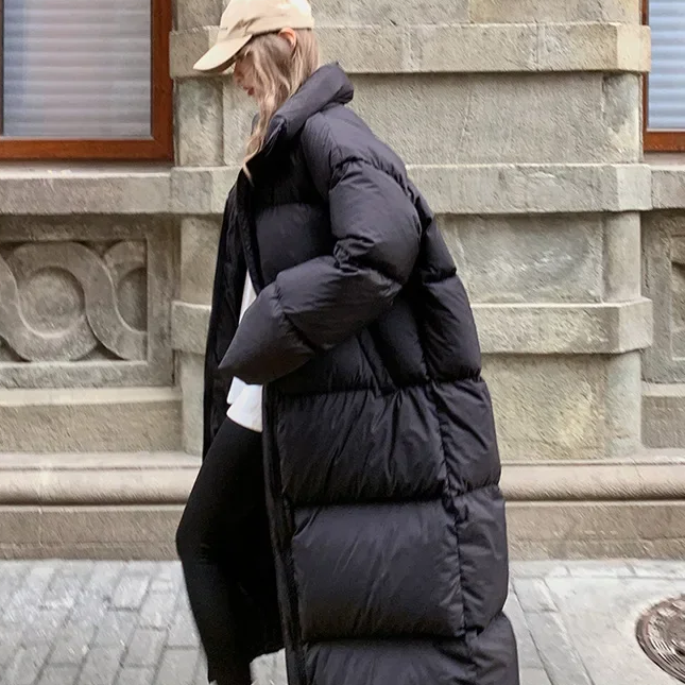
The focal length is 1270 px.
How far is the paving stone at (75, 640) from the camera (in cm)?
452.0
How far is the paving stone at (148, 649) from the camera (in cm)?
446.1
